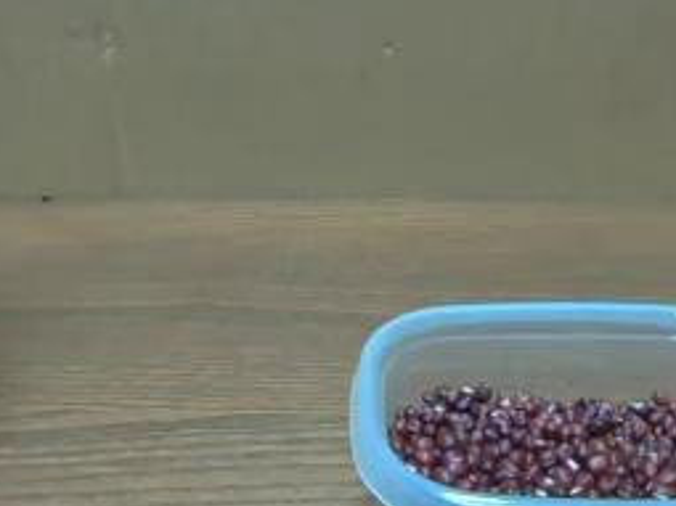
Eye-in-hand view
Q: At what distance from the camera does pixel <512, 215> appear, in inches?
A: around 23.8 inches
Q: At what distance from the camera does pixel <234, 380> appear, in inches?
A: around 17.1 inches
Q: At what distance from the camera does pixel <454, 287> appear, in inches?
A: around 20.3 inches
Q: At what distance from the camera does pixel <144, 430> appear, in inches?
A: around 15.8 inches
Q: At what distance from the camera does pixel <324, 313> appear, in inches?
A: around 19.3 inches
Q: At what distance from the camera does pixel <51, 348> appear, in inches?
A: around 18.1 inches
